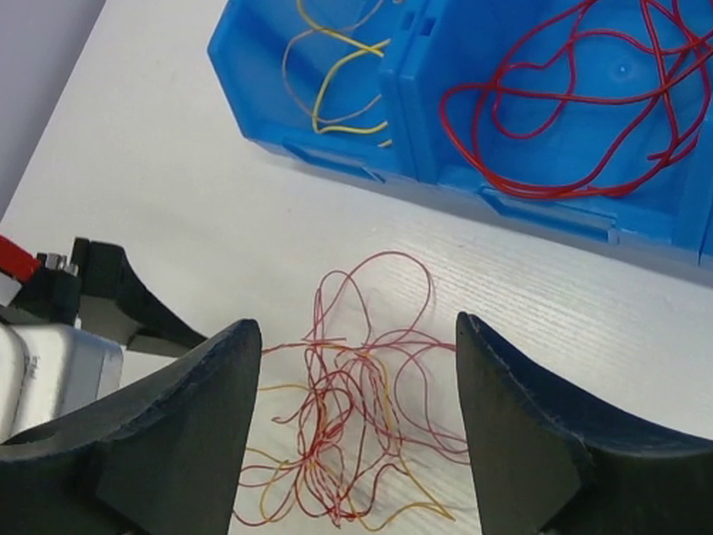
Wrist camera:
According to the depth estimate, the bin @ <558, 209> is 28.7 cm from the camera.
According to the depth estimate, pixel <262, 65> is 39.0 cm from the camera.
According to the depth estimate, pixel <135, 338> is 27.0 cm from the camera.
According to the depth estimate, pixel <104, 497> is 6.6 cm from the camera.
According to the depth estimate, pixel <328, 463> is 37.7 cm from the camera.
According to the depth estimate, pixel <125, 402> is 9.0 cm from the camera.
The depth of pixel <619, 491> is 4.9 cm.
